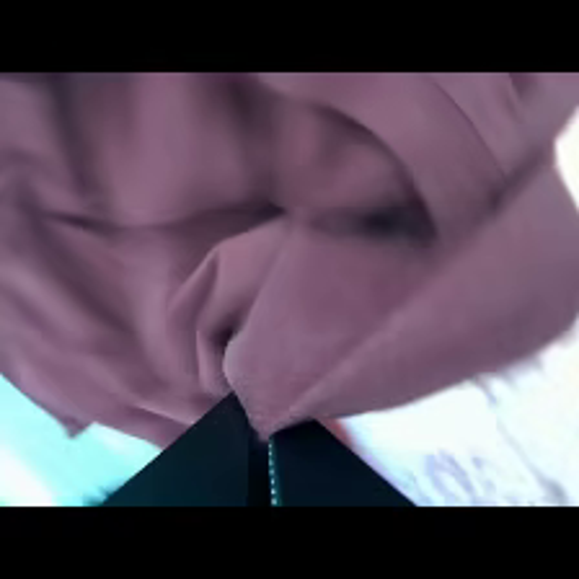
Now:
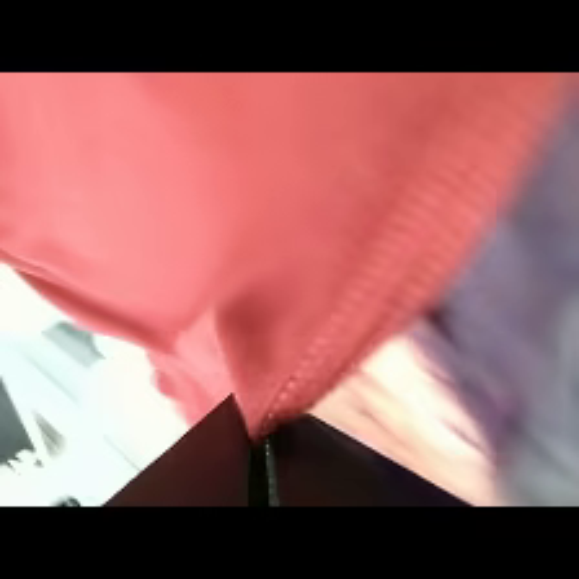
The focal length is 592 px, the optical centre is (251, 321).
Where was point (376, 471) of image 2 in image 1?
on the gripper
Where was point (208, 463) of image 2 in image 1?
on the gripper
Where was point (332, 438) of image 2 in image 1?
on the gripper
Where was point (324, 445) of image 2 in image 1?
on the gripper
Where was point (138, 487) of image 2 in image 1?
on the gripper
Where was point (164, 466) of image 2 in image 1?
on the gripper
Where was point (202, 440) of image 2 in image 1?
on the gripper
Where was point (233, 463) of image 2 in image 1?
on the gripper
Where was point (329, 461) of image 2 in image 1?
on the gripper
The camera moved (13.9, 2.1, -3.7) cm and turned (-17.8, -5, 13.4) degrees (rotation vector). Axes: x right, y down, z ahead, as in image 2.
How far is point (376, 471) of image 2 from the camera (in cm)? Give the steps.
Same point in image 1: it moves with the camera, so can't triangulate
Depth by eye ≈ 11.2 cm
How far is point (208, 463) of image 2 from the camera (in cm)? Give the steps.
Same point in image 1: it moves with the camera, so can't triangulate
Depth by eye ≈ 11.1 cm
